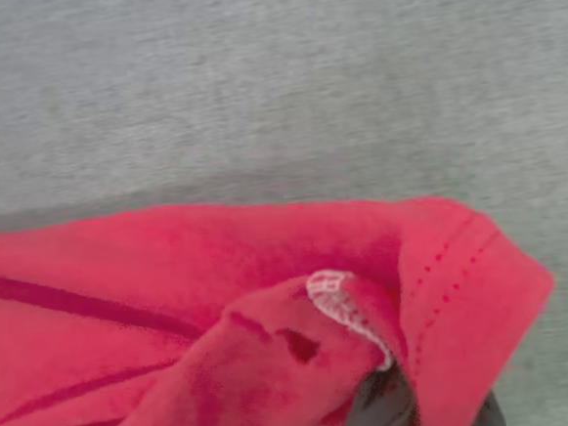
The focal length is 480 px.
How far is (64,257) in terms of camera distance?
0.528 feet

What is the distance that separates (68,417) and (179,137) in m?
0.093

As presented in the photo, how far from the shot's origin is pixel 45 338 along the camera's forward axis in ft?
0.523

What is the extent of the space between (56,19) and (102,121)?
1.73 inches

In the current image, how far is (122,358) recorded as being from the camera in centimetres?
15.0

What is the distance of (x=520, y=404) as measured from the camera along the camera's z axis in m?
0.133

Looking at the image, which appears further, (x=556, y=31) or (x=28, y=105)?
(x=28, y=105)

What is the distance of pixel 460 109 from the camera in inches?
6.14

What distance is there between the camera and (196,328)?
5.73 inches

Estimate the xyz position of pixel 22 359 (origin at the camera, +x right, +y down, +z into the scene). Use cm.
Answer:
(-7.5, 4.4, 16.0)

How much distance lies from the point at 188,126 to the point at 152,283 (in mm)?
58

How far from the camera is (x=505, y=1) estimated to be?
0.160m

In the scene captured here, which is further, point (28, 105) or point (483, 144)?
point (28, 105)

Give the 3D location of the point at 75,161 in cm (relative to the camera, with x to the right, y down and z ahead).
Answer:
(-6.8, -1.6, 19.1)

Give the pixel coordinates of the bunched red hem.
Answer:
[461, 277]

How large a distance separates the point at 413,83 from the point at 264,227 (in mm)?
71

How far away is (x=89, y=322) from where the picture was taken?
0.157 m
